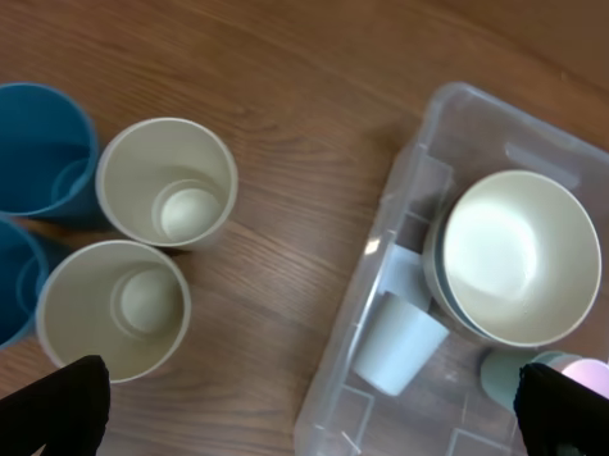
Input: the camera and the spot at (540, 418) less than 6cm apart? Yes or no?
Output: No
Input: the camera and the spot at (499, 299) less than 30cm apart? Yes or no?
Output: No
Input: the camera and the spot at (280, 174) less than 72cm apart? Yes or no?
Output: Yes
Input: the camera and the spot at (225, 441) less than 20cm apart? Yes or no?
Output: No
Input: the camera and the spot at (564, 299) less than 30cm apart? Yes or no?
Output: No
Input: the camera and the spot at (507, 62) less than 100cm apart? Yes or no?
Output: Yes
